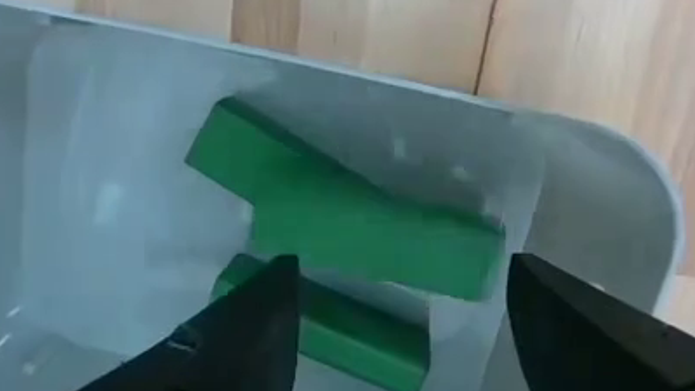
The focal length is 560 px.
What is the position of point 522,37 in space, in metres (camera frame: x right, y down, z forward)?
(0.055, -0.050, 0.176)

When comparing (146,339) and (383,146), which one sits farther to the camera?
(146,339)

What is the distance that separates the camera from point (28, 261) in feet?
0.697

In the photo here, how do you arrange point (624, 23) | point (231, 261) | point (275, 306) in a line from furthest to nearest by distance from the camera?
point (231, 261) > point (624, 23) > point (275, 306)

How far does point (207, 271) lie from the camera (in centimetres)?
20.7

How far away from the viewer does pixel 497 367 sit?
0.201m

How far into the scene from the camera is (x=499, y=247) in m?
0.162

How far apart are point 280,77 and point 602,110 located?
0.105 meters

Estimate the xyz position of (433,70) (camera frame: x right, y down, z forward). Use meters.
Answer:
(0.028, -0.041, 0.182)

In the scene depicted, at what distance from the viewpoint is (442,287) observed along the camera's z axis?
16.5 cm

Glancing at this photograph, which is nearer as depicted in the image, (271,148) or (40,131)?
(271,148)

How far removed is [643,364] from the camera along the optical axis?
65mm

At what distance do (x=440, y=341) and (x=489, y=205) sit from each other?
0.053 meters

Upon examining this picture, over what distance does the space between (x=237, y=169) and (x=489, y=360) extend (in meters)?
0.113

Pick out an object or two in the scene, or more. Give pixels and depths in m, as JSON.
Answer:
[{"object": "green block", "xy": [339, 233], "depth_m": 0.166}]

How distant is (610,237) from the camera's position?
0.437ft

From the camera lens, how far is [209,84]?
0.621 feet

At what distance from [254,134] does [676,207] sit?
0.382 feet
